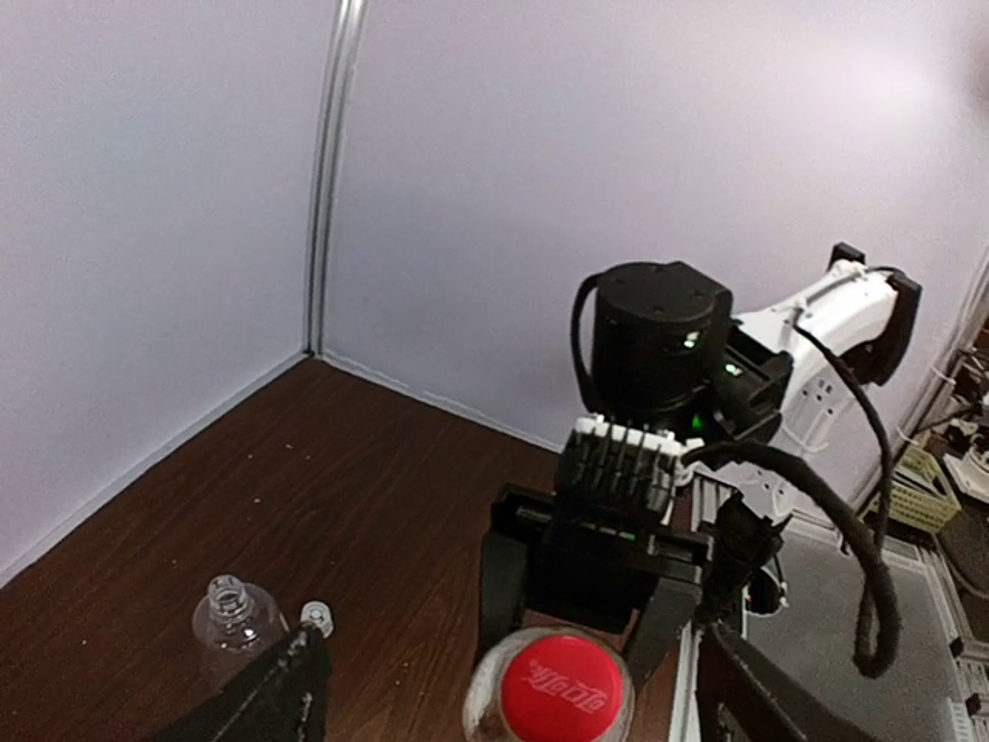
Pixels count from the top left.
To find the bottle at pixel (238, 622) in a copy of this photo rotated 180 degrees, should you look on the right or left?
Right
If a robot used the bottle at pixel (238, 622)'s position as its estimate of where the red cap at pixel (561, 684) is, which way would that estimate be off in the image, left or right?
Left
